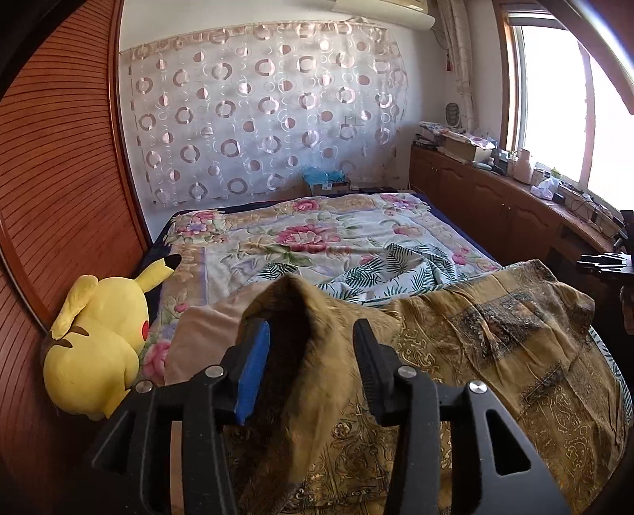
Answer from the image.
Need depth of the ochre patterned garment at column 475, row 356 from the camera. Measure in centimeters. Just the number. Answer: 22.8
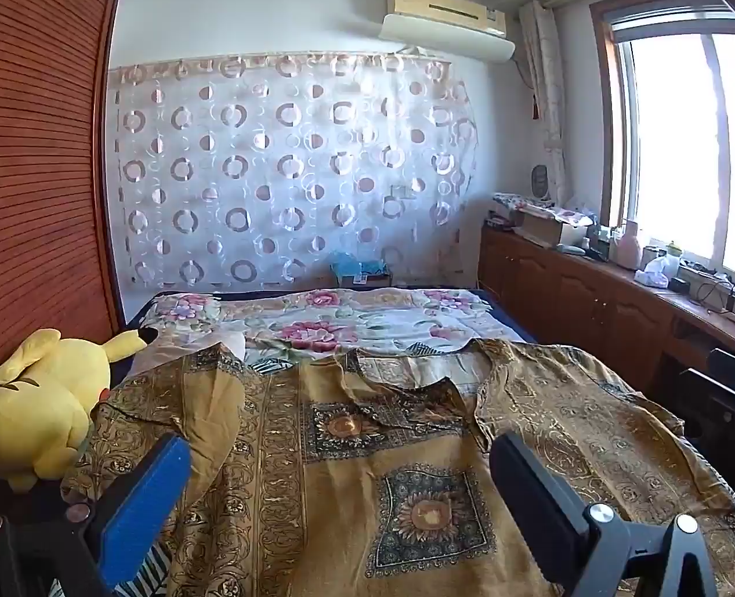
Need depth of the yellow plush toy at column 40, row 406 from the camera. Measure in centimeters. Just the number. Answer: 38.5
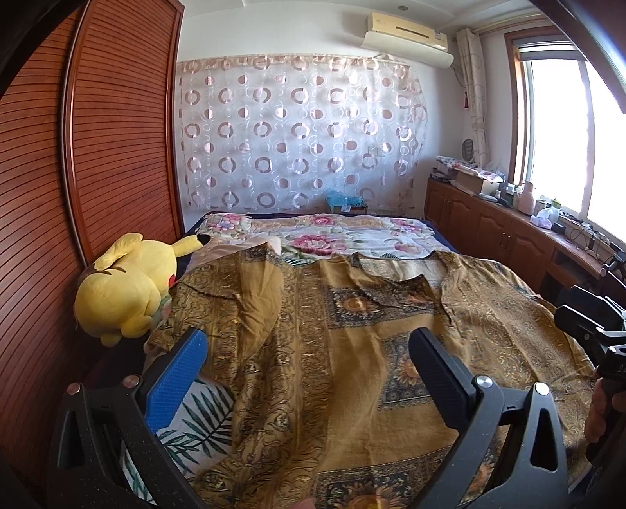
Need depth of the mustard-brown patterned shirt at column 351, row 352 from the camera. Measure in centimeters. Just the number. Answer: 25.9
